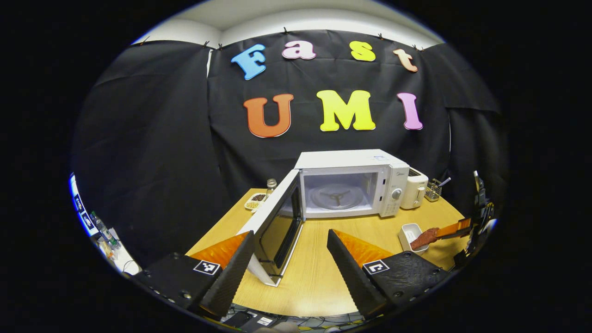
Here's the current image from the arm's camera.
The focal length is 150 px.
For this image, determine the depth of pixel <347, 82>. 28.6 inches
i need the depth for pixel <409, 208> 18.5 inches
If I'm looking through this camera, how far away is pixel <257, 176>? 35.9 inches
